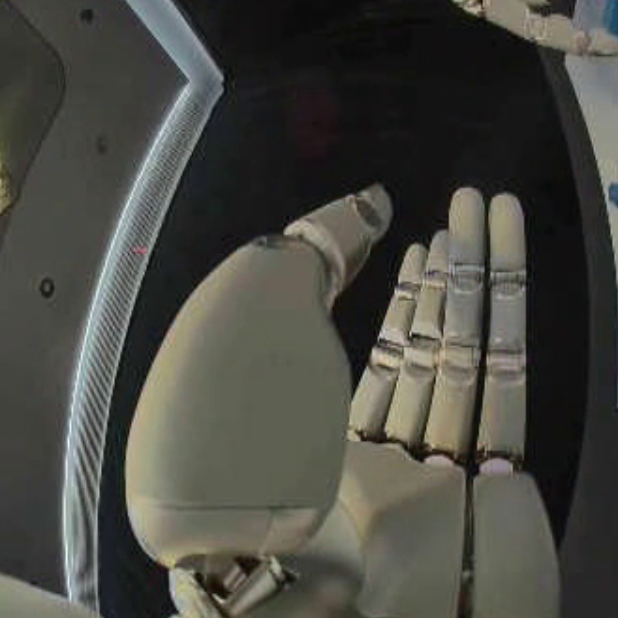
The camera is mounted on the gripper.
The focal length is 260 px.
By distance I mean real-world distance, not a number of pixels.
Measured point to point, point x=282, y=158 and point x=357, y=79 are 0.399 meters apart.
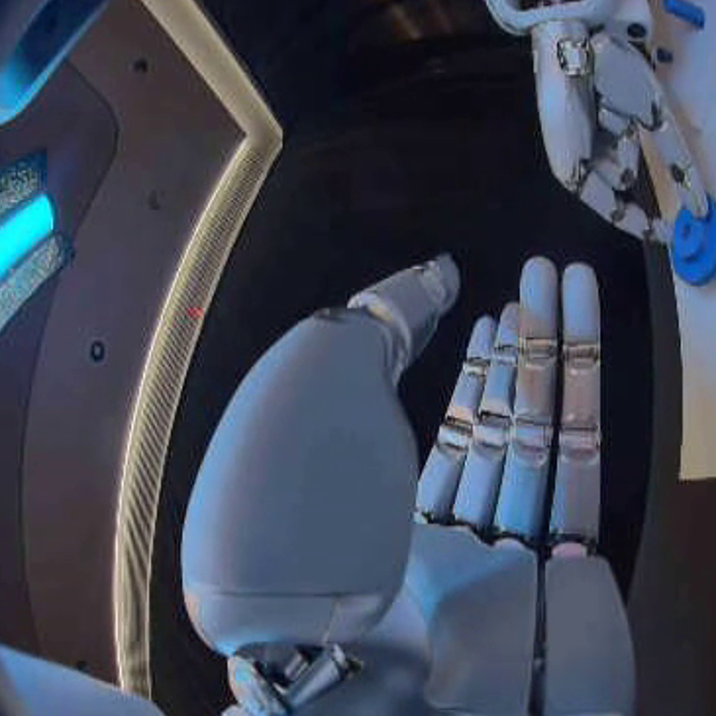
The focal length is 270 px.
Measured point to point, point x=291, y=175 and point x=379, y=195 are 0.645 meters apart.
